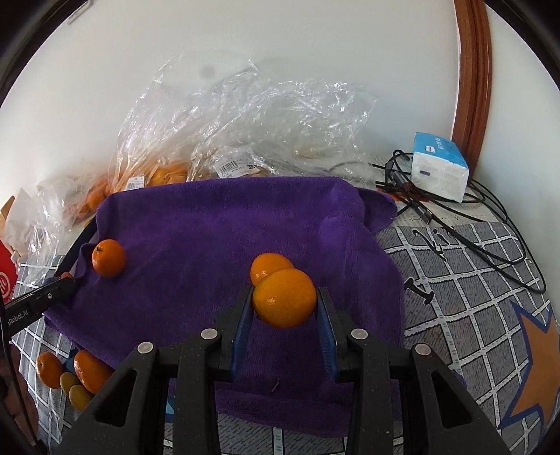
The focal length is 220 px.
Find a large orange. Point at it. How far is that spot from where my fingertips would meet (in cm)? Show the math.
Where the fingertips would meet: at (285, 298), depth: about 12.9 cm
Large orange: at (284, 299), depth: about 10.1 cm
Ahead = object depth - fingertip depth = 10.1 - 12.9 = -2.8 cm
Right of the fingertips: about -0.1 cm
Down from the fingertips: about -0.7 cm
Distance = sqrt(ahead^2 + right^2 + down^2) = sqrt((-2.8)^2 + (-0.1)^2 + (-0.7)^2) = 2.9 cm
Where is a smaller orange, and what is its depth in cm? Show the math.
Pixel: (265, 264)
Edge pixels: (249, 273), (285, 257)
Apparent span = sqrt((285 - 249)^2 + (273 - 257)^2) = 39 px
Real span: about 2.8 cm
Distance = focal length * real span / apparent span = 220 * 2.8 / 39 = 15.8 cm
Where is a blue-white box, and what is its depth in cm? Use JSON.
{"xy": [440, 169], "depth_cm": 22.7}
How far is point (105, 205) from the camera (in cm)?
23.2
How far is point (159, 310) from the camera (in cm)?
15.3
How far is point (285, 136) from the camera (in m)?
0.286
